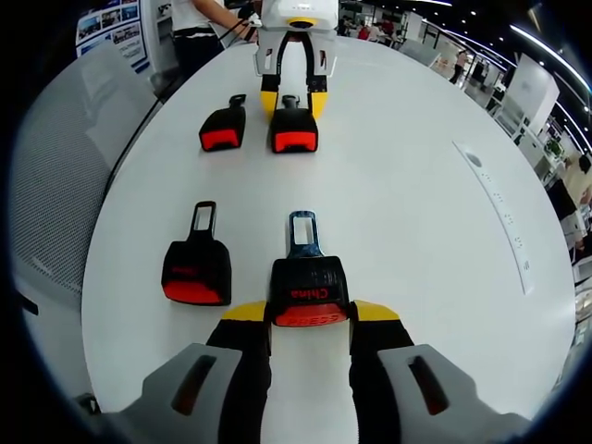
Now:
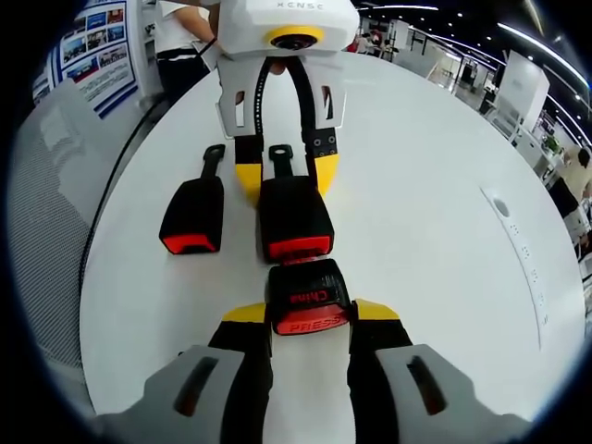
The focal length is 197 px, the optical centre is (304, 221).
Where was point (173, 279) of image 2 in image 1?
[201, 165]
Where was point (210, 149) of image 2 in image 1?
[234, 97]
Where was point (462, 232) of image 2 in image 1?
[430, 162]
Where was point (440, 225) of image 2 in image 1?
[409, 152]
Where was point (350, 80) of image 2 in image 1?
[355, 61]
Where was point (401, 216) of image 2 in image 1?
[375, 141]
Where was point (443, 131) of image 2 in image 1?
[429, 103]
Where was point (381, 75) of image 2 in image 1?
[384, 59]
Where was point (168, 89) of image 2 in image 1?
[182, 64]
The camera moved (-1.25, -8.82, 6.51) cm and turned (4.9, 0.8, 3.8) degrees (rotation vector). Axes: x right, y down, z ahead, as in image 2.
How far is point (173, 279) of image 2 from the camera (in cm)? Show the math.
Same point in image 1: (201, 165)
Lens distortion: too large to triangulate
Estimated depth: about 13.5 cm
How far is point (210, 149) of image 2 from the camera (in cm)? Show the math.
Same point in image 1: (234, 97)
Lens distortion: too large to triangulate
Estimated depth: about 22.6 cm
